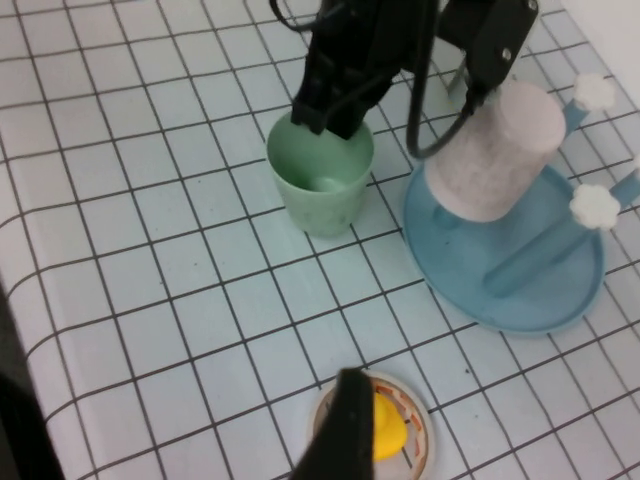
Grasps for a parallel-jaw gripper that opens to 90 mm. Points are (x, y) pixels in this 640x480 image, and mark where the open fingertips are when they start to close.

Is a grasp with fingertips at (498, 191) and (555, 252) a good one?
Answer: No

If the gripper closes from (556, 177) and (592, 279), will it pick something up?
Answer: Yes

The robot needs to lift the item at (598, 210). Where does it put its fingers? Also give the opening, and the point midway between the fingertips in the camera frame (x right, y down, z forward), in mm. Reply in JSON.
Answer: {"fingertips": [[542, 195], [599, 256]], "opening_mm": 54, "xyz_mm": [173, -15, 408]}

